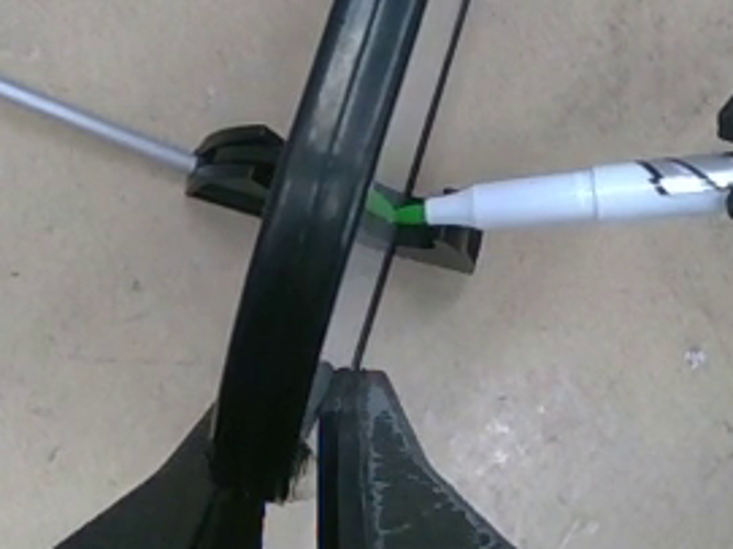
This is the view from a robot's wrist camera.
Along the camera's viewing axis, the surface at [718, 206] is 19.0 cm out.
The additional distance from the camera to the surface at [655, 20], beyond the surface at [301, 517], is 4.5 cm.
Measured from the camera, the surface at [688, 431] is 32.5 cm away.
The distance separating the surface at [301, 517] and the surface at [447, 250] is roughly 7.5 cm.
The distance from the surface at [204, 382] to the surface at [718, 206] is 13.9 cm.
